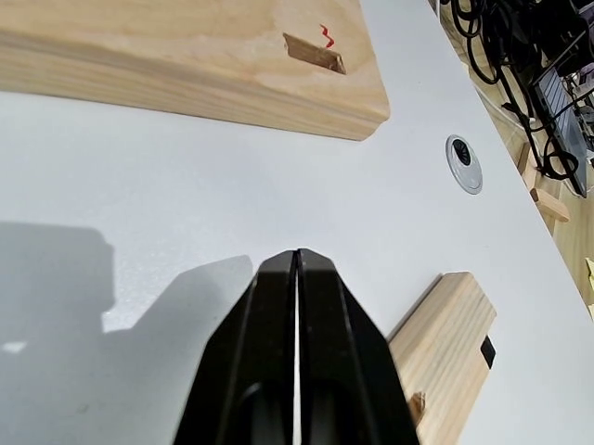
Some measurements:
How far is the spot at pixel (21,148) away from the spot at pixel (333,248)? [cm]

12.4cm.

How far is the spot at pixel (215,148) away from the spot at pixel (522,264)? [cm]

31.0cm.

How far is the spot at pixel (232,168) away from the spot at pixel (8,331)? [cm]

8.9cm.

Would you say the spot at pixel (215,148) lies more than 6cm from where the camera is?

Yes.

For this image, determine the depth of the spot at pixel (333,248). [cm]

14.5cm.

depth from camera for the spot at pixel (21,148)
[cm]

8.4cm.

